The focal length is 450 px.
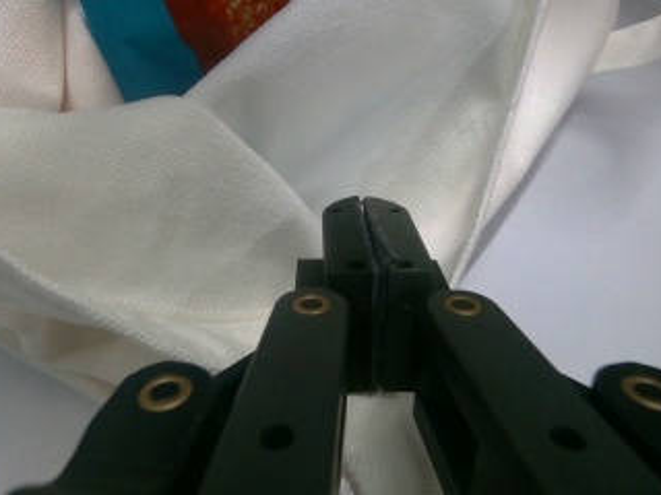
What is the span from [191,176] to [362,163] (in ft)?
0.224

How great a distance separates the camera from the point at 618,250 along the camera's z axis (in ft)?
0.621

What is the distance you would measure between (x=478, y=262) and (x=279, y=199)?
88 millimetres

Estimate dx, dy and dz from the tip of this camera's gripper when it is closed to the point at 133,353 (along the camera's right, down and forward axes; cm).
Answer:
(-5.7, 3.3, 1.0)

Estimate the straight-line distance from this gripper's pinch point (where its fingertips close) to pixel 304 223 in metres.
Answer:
0.025

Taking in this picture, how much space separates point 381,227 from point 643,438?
5.8 cm

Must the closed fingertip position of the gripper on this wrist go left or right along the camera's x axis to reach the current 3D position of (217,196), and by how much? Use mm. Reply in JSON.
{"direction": "left", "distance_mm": 34}

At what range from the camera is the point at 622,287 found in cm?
18.1

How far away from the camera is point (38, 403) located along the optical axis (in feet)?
0.414

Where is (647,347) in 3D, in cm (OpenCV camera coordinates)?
(12.2, 3.9, 17.1)

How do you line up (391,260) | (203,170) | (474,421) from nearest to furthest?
(474,421) < (391,260) < (203,170)

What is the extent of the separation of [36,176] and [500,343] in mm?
99

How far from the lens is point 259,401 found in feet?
0.192

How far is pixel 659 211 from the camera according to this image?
0.205 meters

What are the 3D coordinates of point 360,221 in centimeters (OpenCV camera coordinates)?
(0.7, -0.6, 10.4)

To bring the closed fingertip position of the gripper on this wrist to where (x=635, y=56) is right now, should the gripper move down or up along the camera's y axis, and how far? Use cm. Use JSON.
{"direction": "up", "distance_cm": 9.8}

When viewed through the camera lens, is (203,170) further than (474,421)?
Yes

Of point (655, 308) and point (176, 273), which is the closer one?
point (176, 273)

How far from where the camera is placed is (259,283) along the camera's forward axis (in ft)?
0.429

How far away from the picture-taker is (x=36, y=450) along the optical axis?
0.122m

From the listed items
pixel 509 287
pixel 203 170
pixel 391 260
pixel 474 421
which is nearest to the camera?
pixel 474 421

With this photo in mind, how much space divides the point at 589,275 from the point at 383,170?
0.097m

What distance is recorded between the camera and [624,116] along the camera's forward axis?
0.229m

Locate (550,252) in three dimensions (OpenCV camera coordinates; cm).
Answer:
(9.0, 0.2, 18.2)

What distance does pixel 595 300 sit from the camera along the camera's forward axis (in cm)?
17.6

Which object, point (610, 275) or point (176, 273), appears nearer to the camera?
point (176, 273)

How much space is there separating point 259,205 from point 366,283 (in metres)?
0.049
